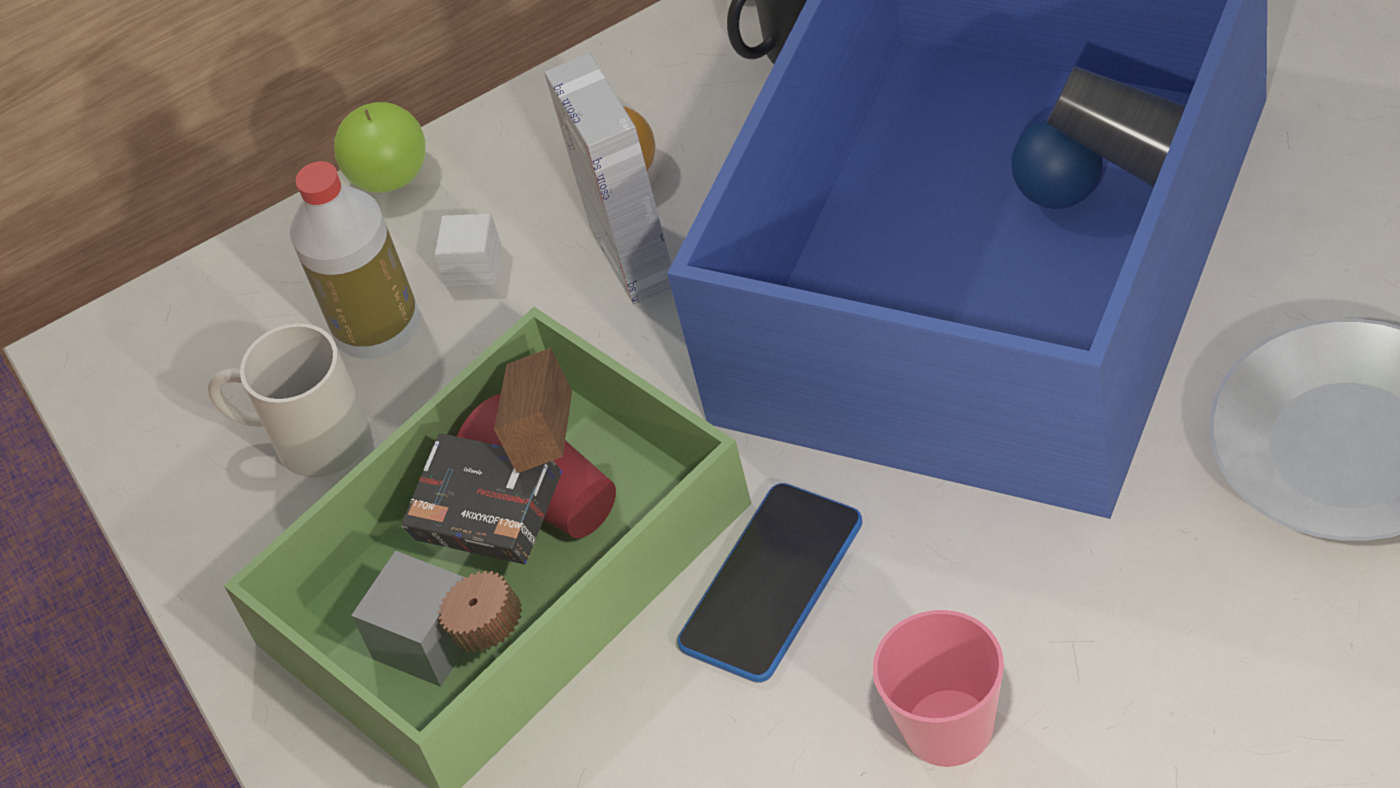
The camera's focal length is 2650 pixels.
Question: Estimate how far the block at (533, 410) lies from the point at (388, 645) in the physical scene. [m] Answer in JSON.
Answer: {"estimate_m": 0.19}

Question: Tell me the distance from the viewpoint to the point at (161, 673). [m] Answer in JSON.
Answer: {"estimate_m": 2.81}

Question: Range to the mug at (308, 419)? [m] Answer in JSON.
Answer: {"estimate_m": 1.88}

